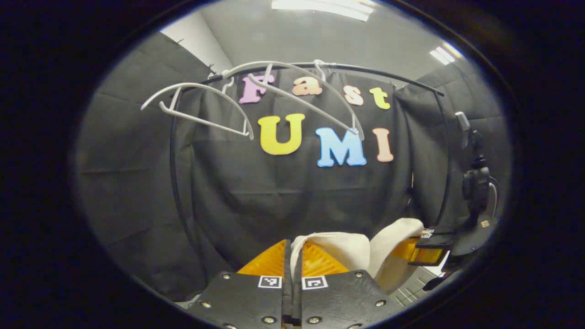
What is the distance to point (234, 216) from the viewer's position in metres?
0.644

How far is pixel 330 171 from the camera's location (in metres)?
0.646

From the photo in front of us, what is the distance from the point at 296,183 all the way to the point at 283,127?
0.991ft

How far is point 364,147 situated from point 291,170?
38.4 cm

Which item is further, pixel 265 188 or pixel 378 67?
pixel 378 67

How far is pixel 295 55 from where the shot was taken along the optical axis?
1354 mm

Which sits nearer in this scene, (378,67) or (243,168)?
(243,168)

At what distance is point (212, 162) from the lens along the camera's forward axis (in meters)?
0.638

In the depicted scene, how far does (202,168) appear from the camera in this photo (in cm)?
64.6

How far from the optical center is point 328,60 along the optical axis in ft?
4.520

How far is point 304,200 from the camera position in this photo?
64.3cm

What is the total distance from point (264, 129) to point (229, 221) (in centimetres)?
54.5

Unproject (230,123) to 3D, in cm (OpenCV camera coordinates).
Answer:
(-32.4, -25.0, 69.0)

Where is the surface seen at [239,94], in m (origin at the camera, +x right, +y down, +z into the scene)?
(-0.282, -0.428, 0.663)

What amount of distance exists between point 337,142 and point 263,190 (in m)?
0.415

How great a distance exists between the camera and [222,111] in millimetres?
670

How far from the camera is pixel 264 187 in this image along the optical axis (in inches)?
25.68

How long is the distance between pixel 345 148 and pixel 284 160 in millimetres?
289

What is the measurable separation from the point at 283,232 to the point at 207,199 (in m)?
0.421

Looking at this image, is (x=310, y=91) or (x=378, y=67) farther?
(x=378, y=67)

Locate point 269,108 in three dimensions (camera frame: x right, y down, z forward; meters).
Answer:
(-0.110, -0.316, 0.662)
